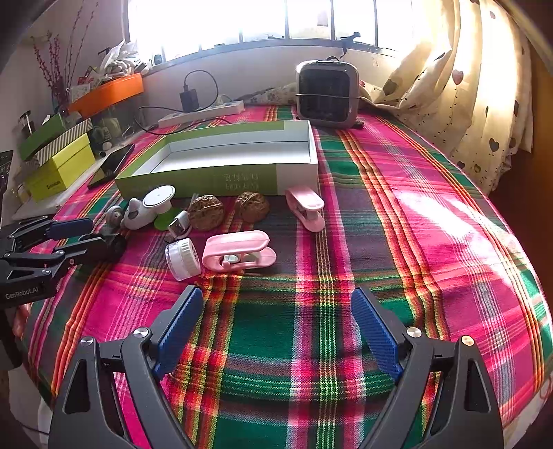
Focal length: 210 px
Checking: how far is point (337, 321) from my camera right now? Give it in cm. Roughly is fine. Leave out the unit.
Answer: 12
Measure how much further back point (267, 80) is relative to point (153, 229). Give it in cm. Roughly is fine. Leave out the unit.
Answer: 35
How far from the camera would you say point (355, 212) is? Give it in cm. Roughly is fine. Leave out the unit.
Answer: 19
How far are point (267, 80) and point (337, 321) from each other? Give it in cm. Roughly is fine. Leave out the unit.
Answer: 67
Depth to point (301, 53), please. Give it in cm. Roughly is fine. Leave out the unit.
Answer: 46
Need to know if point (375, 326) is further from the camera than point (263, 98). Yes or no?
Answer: no
